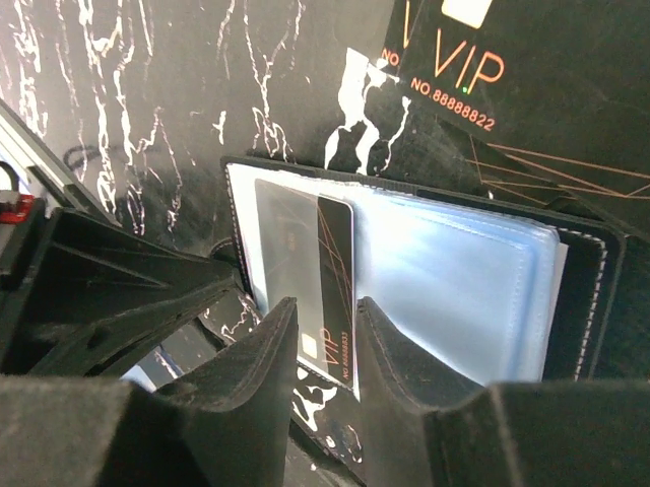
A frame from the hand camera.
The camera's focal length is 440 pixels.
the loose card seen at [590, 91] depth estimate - 8.8 cm
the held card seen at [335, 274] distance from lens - 17.0 cm
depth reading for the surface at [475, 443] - 3.9 cm
